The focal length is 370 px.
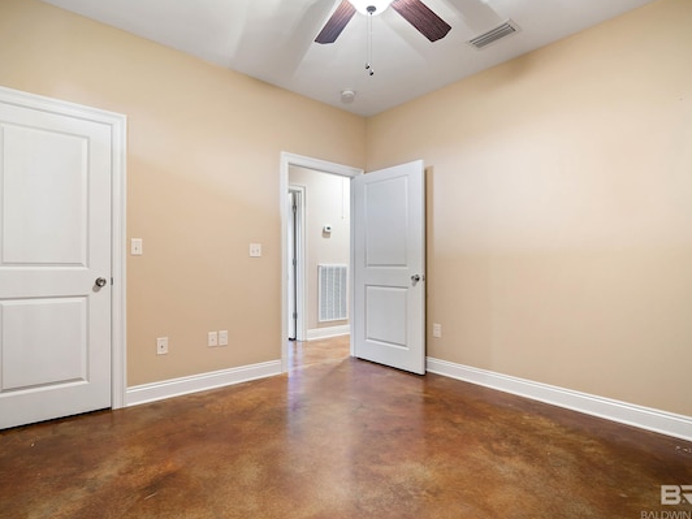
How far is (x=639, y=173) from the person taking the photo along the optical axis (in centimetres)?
243

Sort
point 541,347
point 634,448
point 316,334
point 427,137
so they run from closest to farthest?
point 634,448
point 541,347
point 427,137
point 316,334

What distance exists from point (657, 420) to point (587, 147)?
1821mm

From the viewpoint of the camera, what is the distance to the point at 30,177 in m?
2.22

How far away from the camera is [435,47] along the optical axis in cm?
283

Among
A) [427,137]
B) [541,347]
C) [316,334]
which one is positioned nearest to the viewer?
[541,347]

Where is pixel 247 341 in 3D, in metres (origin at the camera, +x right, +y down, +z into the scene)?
(-0.88, 0.73, 3.21)

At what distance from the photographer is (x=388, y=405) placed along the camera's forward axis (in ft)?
8.80

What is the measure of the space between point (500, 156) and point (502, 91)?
530mm

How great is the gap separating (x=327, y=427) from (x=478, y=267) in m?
1.88

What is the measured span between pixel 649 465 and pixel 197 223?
10.6ft

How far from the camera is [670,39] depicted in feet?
7.66

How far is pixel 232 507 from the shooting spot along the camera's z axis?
1502mm

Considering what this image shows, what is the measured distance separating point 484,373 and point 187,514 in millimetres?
2509

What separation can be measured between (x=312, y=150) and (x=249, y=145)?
0.70 m

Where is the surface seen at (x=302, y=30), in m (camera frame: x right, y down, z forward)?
(-0.31, -1.60, 2.58)

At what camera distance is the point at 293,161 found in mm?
3561

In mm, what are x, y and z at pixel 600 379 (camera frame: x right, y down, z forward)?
(1731, 820, 2561)

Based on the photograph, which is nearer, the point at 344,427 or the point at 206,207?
the point at 344,427

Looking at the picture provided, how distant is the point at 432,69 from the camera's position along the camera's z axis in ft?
10.4

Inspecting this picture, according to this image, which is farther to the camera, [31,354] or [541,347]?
[541,347]

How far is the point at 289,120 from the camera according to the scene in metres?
3.52
